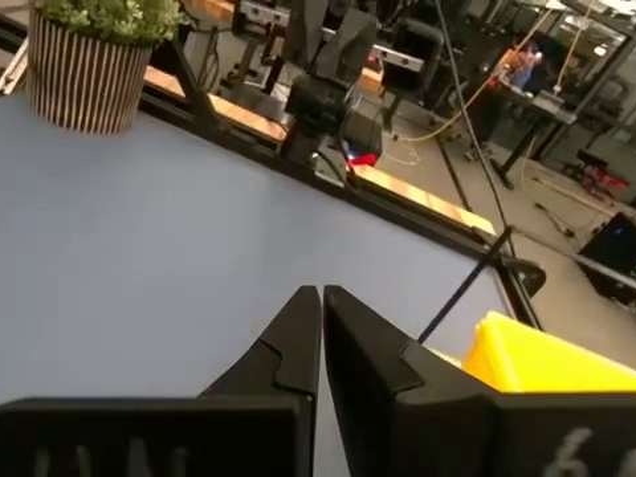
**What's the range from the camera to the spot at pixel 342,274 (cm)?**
Estimated at 50.7 centimeters.

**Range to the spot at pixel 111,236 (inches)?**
Depth: 15.4 inches.

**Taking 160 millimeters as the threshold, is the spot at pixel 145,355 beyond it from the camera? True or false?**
true

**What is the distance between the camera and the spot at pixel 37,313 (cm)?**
Roughly 29.9 centimeters.

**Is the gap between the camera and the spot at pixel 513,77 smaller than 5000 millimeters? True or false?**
true

